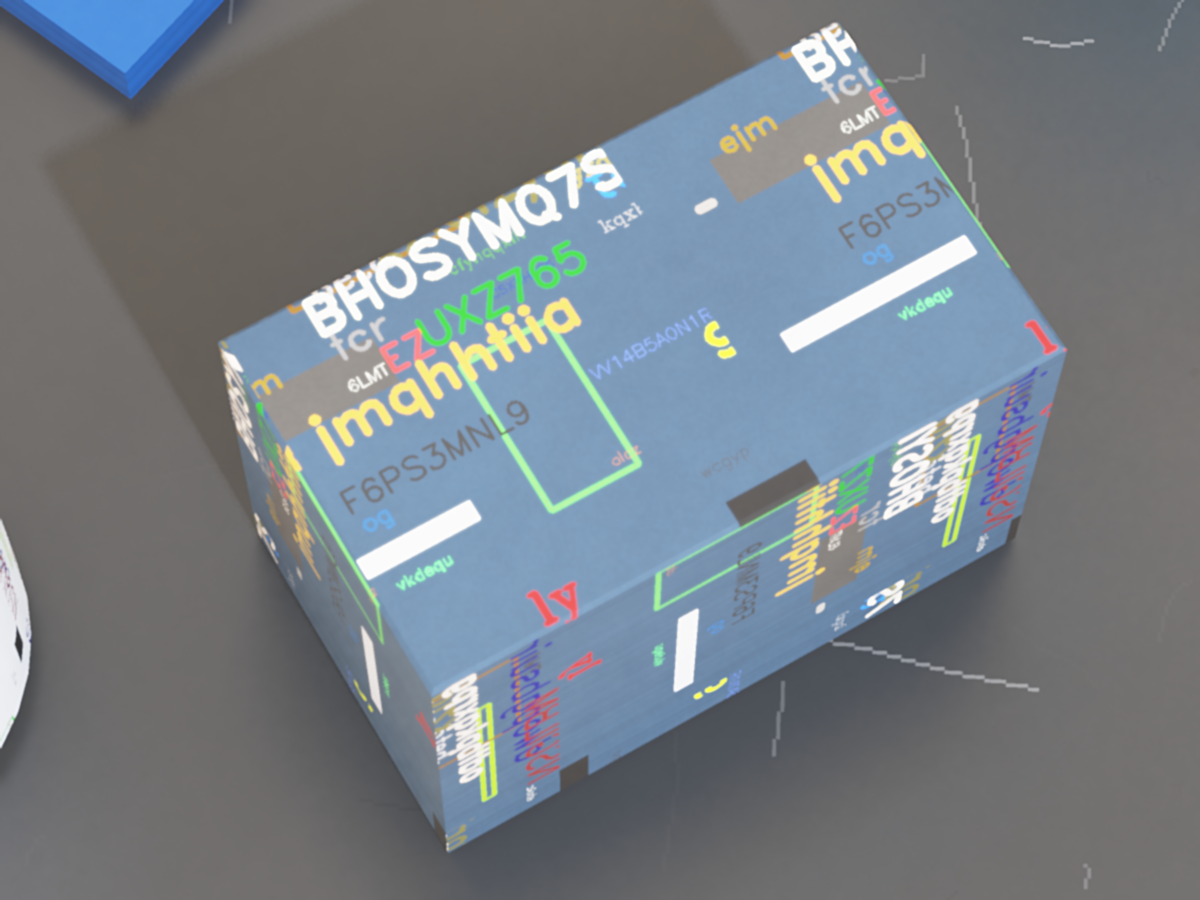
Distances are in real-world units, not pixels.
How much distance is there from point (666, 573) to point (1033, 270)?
0.134m

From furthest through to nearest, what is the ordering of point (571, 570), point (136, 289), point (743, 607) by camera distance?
point (136, 289), point (743, 607), point (571, 570)

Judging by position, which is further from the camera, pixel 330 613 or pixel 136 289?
pixel 136 289

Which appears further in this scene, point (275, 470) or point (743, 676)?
point (743, 676)

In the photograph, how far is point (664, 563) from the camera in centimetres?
57.6

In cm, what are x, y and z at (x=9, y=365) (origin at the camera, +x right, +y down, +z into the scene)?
(-10.3, -1.5, 67.5)

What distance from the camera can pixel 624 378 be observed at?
588mm

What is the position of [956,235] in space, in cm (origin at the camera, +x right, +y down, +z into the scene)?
(5.5, -3.3, 59.8)

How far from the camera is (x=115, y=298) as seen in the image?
0.680m

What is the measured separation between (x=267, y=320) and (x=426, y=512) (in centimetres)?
4.0

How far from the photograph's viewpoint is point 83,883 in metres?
0.638

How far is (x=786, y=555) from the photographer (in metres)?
0.602

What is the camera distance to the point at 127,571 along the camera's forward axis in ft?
2.164

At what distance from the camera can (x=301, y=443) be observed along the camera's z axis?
0.584 m

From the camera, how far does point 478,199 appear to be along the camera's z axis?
0.688 meters

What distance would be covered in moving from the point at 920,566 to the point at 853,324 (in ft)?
0.224

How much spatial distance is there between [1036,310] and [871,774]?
0.311ft

